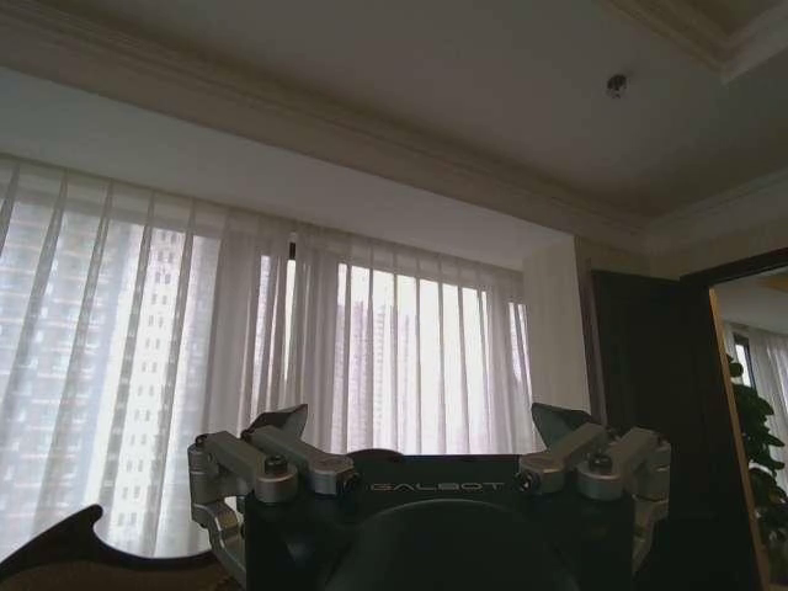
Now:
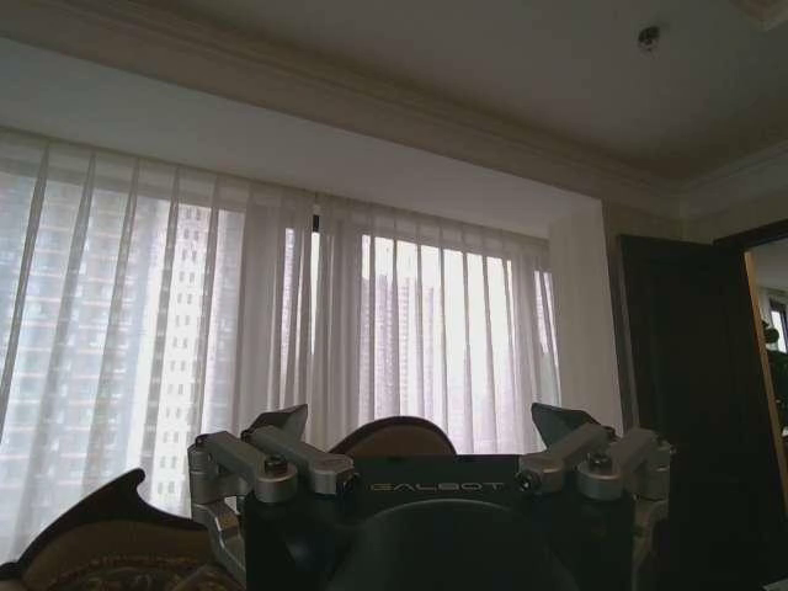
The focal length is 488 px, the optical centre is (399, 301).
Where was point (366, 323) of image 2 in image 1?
[340, 351]
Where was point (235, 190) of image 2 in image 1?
[212, 216]
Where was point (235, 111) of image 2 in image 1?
[215, 137]
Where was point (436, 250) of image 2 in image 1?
[412, 280]
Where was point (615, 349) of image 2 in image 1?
[586, 381]
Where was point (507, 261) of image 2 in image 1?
[482, 292]
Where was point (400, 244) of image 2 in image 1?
[377, 273]
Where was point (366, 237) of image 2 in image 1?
[342, 265]
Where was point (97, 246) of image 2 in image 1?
[66, 266]
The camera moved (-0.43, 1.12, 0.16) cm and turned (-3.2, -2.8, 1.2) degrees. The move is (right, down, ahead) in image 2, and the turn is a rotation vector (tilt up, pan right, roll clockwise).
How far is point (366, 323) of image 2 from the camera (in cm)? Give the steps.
In image 1: (340, 351)
Lens distortion: small
With the camera's turn undone = (340, 351) rotated by (3.2, 2.8, -1.2) degrees = (365, 324)
Shift in x = 365 - 366 = -1 px, too small to triangulate
Depth by eye ≈ 286.3 cm
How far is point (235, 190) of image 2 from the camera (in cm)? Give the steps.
In image 1: (212, 216)
Lens distortion: small
With the camera's turn undone = (212, 216) rotated by (3.2, 2.8, -1.2) degrees = (235, 193)
Shift in y = 193 - 190 = 3 px, too small to triangulate
Depth by eye ≈ 262.1 cm
